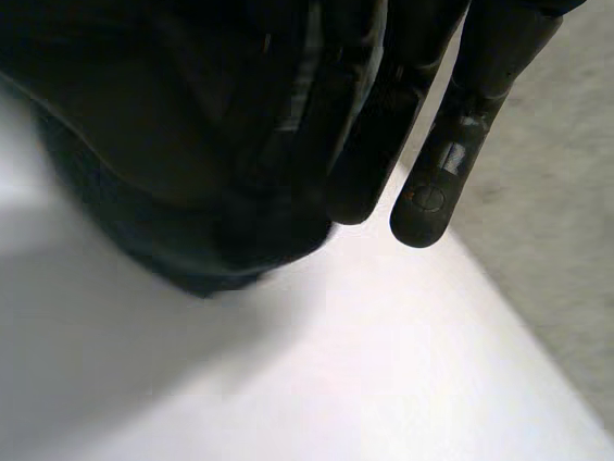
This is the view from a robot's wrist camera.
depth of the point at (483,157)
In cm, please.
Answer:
59.4 cm
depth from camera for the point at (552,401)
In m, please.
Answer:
0.478 m
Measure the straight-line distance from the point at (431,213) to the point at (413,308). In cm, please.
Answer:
24.2 cm
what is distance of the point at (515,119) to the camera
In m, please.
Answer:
0.571 m
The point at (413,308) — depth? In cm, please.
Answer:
34.1 cm
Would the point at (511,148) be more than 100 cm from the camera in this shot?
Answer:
No
